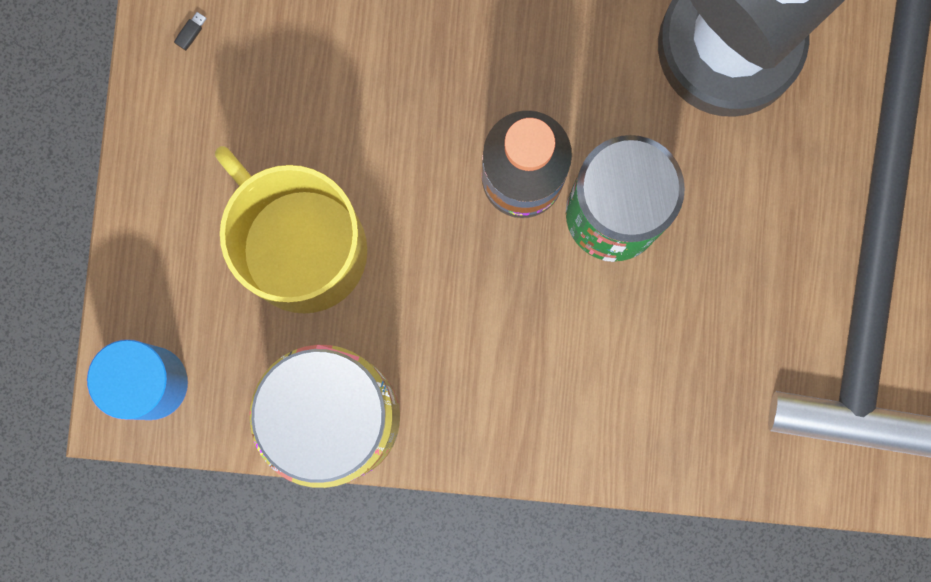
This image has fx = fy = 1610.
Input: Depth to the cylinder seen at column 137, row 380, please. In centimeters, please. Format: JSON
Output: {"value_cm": 101.4}
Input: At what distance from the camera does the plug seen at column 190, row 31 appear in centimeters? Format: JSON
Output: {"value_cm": 110.7}
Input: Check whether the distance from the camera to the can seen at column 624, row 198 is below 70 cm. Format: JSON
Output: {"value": false}
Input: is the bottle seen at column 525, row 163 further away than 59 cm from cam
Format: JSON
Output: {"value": true}
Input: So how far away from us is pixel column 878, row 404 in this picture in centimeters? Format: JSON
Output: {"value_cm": 109.1}
